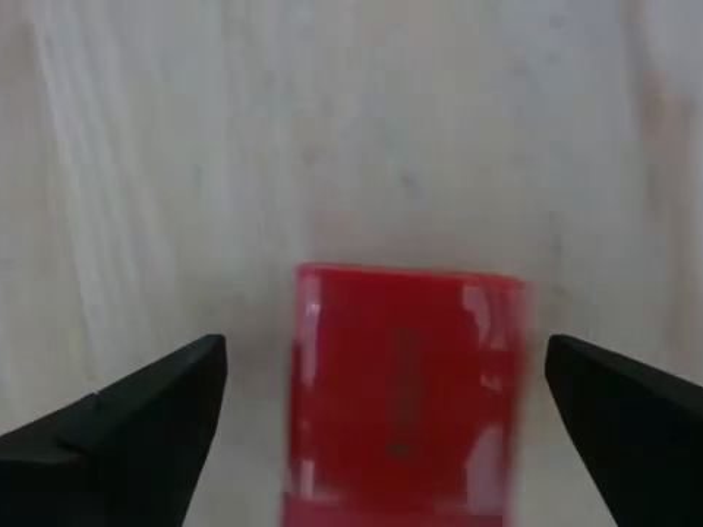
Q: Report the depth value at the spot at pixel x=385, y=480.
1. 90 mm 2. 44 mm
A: 1
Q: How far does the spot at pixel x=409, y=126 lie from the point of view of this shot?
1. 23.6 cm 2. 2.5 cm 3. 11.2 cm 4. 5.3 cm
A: 3
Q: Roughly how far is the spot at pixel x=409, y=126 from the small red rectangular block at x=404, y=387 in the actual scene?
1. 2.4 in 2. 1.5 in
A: 1
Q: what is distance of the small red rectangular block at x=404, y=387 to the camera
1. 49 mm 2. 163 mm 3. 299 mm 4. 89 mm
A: 4
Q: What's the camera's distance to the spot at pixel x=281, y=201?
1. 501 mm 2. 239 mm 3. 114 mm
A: 3
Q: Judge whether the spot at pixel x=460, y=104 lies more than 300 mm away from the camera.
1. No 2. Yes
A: 1
